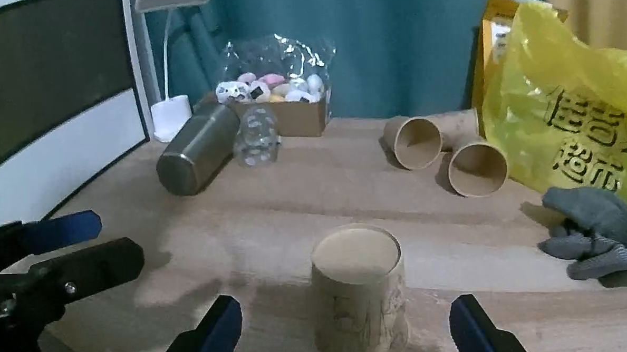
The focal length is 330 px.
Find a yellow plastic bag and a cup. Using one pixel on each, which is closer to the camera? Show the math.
Yellow plastic bag: at (574, 114), depth: about 34.4 cm
Cup: at (357, 264), depth: about 18.0 cm
Comparison: 18.0 < 34.4
Closer to the camera: cup
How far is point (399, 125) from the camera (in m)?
0.412
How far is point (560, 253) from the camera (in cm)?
28.0
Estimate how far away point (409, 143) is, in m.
0.434
